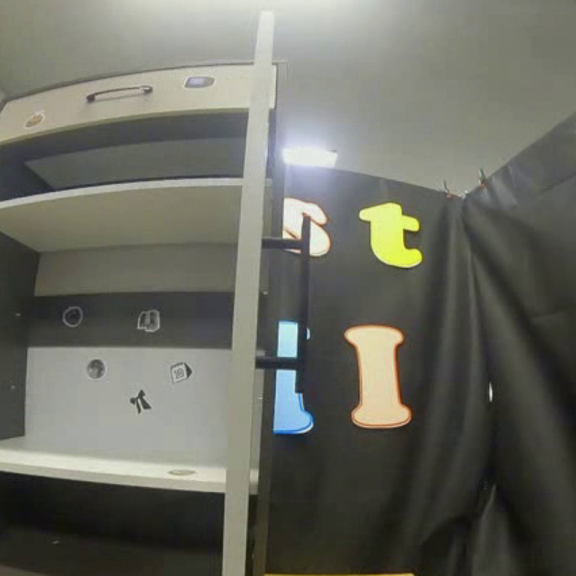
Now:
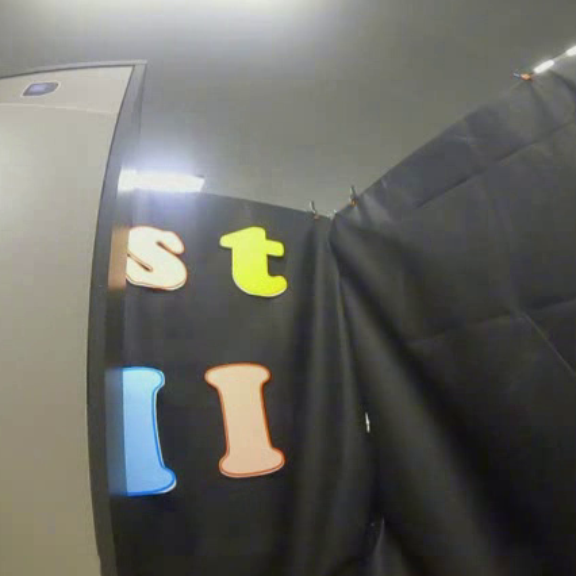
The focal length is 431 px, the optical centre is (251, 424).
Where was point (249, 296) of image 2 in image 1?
[387, 266]
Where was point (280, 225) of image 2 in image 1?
[415, 202]
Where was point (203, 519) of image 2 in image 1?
[332, 463]
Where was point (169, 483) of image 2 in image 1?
[308, 425]
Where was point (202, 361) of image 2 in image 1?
[342, 321]
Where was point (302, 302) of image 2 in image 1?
[435, 274]
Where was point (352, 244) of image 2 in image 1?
[482, 223]
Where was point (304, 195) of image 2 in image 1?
[438, 175]
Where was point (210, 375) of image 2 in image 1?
[349, 334]
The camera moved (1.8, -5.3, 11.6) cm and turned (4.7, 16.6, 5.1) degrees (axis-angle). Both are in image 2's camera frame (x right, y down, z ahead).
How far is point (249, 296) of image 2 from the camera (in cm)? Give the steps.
Match in image 1: (387, 266)
Lens distortion: too large to triangulate
Depth by eye ≈ 113.6 cm
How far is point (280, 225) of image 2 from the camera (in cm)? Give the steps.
Match in image 1: (415, 202)
Lens distortion: too large to triangulate
Depth by eye ≈ 123.7 cm
